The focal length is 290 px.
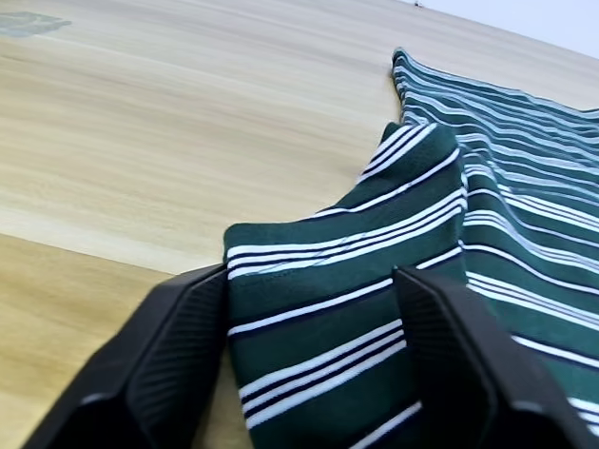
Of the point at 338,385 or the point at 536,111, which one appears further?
the point at 536,111

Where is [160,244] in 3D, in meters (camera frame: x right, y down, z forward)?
(-0.050, 0.007, 0.103)

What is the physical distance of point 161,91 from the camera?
0.599ft

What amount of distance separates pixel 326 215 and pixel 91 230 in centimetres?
8.7

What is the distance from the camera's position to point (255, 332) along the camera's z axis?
8.3 centimetres

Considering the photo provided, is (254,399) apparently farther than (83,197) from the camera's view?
No

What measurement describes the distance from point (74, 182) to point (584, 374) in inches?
7.70

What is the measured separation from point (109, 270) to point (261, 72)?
0.197 metres

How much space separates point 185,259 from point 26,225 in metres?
0.055

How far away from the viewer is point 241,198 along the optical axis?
5.01 inches

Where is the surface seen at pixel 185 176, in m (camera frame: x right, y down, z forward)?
(-0.051, -0.021, 0.131)

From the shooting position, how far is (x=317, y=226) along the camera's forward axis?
117mm

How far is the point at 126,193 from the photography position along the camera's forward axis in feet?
0.386

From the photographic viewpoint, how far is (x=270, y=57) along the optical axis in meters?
0.261

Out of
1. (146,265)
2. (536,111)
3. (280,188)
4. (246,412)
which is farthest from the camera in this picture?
(536,111)

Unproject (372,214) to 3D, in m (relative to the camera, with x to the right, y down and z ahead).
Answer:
(0.032, -0.004, 0.125)

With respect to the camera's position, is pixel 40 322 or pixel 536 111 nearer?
pixel 40 322

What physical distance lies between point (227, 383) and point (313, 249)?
0.052m

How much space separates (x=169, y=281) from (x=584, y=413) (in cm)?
12.5

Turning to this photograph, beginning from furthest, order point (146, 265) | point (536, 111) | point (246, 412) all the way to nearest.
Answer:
point (536, 111)
point (146, 265)
point (246, 412)

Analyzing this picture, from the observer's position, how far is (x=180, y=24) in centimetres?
28.2

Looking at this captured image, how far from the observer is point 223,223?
4.53 inches

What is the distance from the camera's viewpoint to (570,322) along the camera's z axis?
10.2cm
